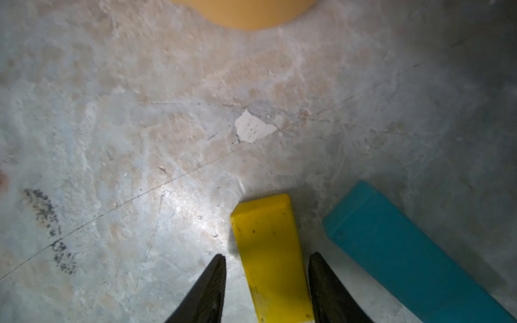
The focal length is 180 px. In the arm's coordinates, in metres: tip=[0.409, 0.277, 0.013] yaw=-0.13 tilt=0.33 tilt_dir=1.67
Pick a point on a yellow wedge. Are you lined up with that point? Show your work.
Yellow wedge: pixel (268, 237)
Spot straight below the gripper: (262, 263)
Offset right in the image ≈ 0.004 m
Offset up in the image ≈ 0.019 m
Image right, in the arm's axes = (cos(yaw), sin(yaw)) = (cos(-0.13), sin(-0.13)) = (0.992, -0.130)
Image up, in the arm's axes = (-sin(yaw), cos(yaw)) = (0.130, 0.992)
Move = offset right · image right + offset up · image up = 0.004 · (0.992, -0.130) + 0.019 · (0.130, 0.992) = (0.006, 0.018) m
Target = tip + move = (0.409, 0.277) + (0.006, 0.018) = (0.415, 0.295) m
Distance to move = √(0.006² + 0.018²) = 0.019 m
Lined up (within 0.02 m)? 0.019 < 0.02, so yes
